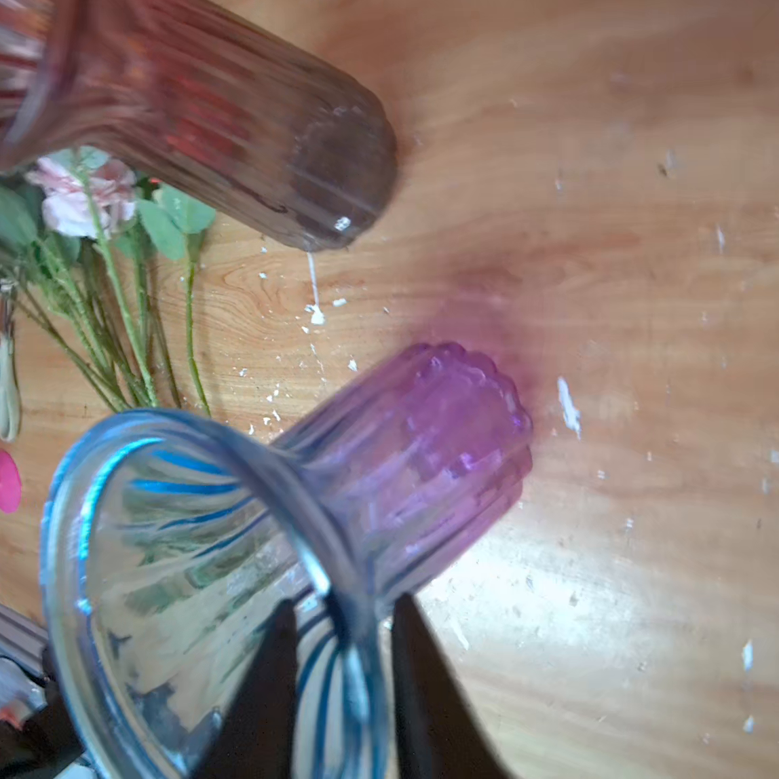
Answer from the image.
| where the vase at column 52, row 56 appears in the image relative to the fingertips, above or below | above |
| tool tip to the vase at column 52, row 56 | 6 in |
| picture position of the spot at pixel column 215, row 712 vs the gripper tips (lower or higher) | lower |
